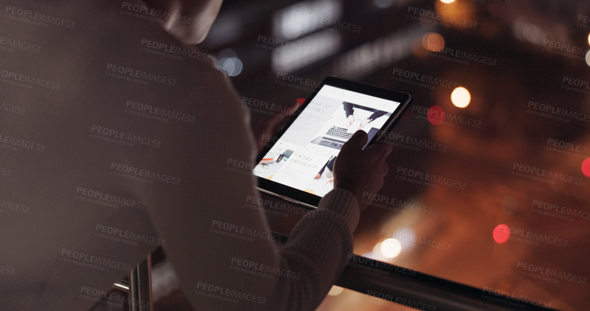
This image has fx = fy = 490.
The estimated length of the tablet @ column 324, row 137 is 0.210 meters.
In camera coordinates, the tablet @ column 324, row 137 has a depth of 0.639 meters.
